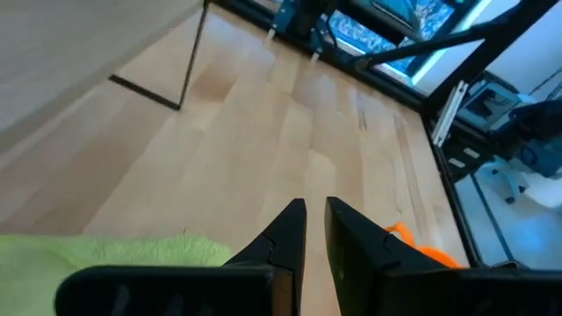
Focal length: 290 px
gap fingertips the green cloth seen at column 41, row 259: 214 millimeters
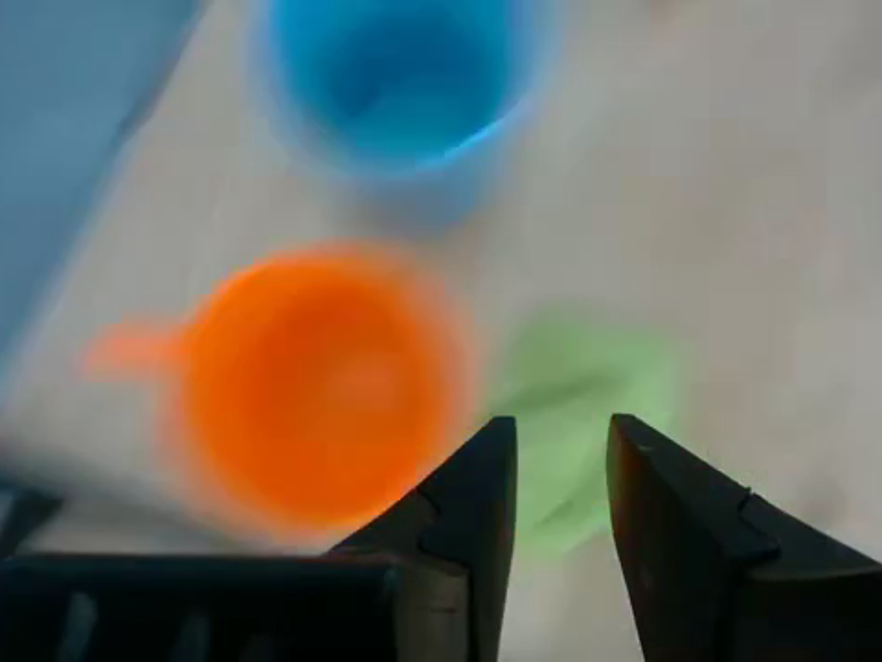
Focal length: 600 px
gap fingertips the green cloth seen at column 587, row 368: 299 millimeters
